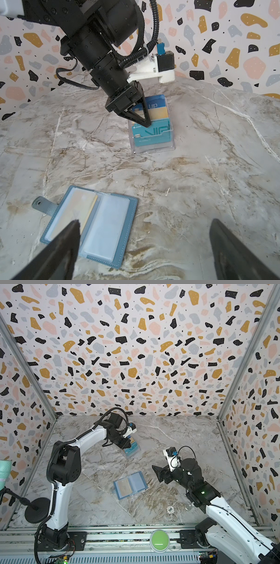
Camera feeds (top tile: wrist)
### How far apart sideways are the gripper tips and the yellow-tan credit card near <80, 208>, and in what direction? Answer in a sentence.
Relative to the jaws, the side-to-side position of the yellow-tan credit card near <80, 208> is 0.123 metres left.

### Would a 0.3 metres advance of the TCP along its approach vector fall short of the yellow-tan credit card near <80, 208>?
no

